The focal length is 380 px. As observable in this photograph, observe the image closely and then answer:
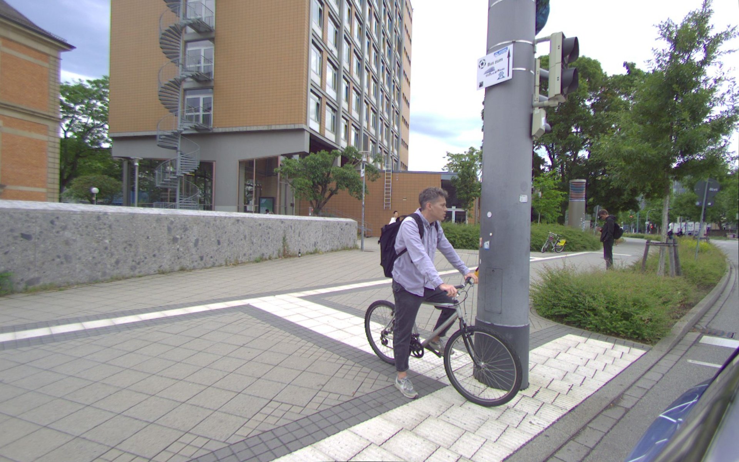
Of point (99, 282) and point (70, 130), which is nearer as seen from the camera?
point (99, 282)

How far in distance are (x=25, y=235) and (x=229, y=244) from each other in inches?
175

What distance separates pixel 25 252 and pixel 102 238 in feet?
3.93

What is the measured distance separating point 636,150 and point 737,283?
6025 millimetres

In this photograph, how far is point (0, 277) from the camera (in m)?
5.79

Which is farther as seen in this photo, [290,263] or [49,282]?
[290,263]

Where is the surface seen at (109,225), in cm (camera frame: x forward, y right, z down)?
(733, -490, -1)

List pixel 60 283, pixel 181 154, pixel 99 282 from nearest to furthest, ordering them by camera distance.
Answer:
pixel 60 283 < pixel 99 282 < pixel 181 154

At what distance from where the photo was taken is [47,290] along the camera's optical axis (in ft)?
20.5

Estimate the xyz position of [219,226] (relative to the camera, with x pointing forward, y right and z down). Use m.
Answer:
(9.86, -3.74, -0.01)

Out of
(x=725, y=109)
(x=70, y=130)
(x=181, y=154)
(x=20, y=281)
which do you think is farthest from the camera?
(x=70, y=130)

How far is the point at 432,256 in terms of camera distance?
3363 mm

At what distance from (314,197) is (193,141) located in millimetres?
11691

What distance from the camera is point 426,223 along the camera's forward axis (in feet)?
10.9

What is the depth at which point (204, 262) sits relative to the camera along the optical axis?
9.44 metres

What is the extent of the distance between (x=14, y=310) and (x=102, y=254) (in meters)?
2.26

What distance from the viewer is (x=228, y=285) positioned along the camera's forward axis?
7269mm

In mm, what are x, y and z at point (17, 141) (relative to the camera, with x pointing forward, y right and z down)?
(20696, -18821, -4464)

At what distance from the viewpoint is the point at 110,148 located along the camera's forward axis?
32.3 meters

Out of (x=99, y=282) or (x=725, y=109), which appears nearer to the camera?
(x=99, y=282)

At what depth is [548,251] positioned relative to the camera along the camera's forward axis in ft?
63.9

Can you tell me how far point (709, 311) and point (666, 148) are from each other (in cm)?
380

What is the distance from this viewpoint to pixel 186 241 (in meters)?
8.97
